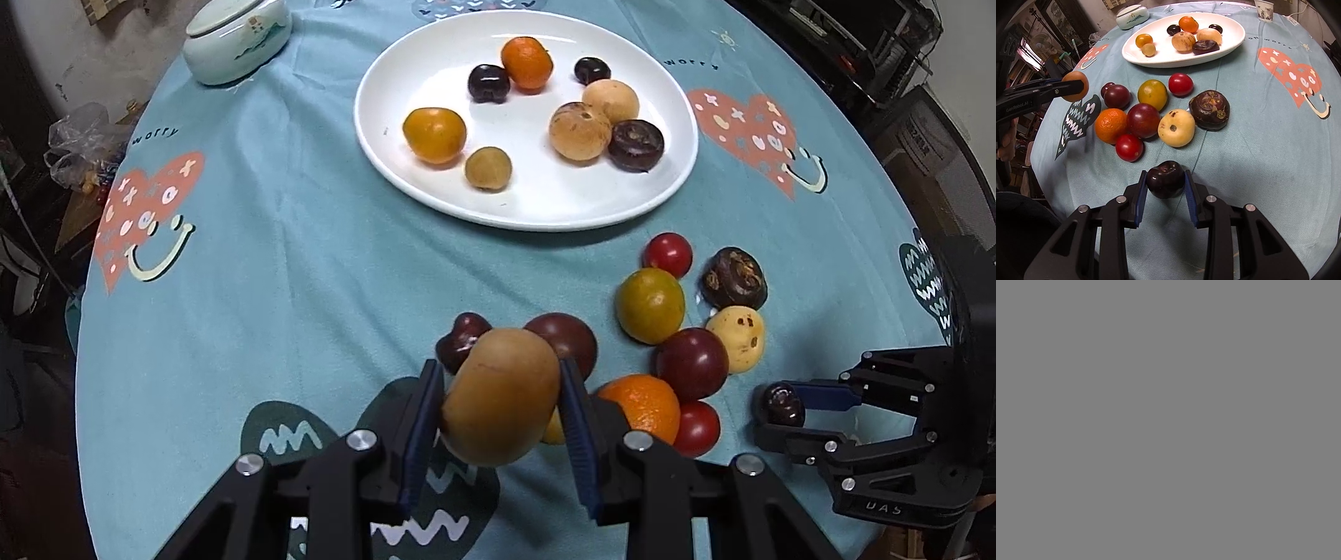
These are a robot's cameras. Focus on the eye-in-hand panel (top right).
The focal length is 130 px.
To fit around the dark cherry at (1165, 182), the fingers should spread 3.4 centimeters.
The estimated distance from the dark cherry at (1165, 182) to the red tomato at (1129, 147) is 5.9 centimeters.
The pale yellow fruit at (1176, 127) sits 12.2 centimeters from the camera.
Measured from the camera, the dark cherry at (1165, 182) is 10.1 centimeters away.
